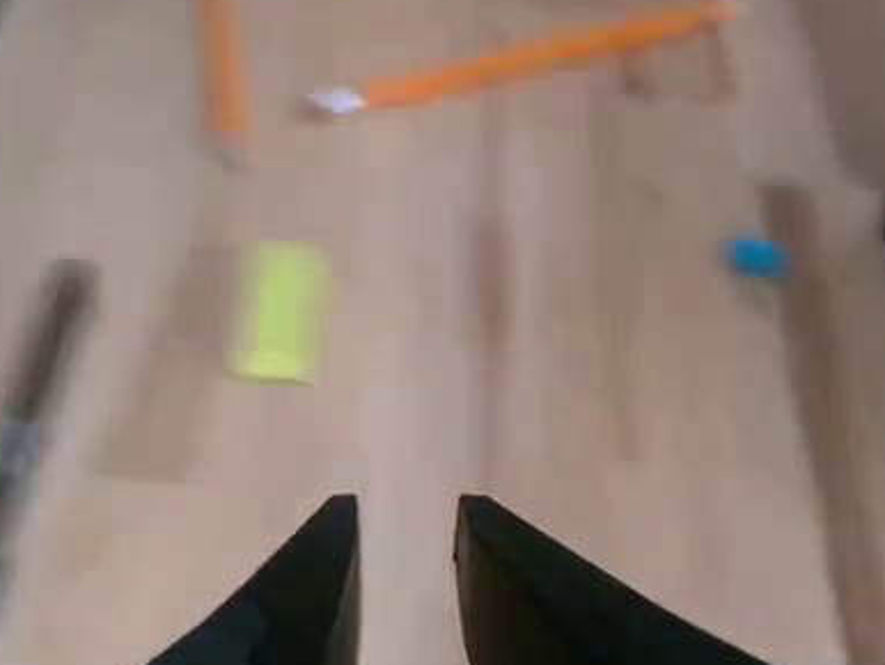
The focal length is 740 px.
Which would be the incorrect pick if the instruction was 'take the one on the right in this view', the orange pencil at [569, 49] or the black pen at [8, 464]?
(1) the black pen
(2) the orange pencil
1
Sweeping your gaze from the left side of the picture, which of the orange pencil at [569, 49] or the black pen at [8, 464] would you notice later?
(1) the black pen
(2) the orange pencil
2
If rows were numbered upward starting from the bottom edge, which of the orange pencil at [569, 49] or the black pen at [8, 464] would be in a higher-numbered row?
(1) the orange pencil
(2) the black pen
1
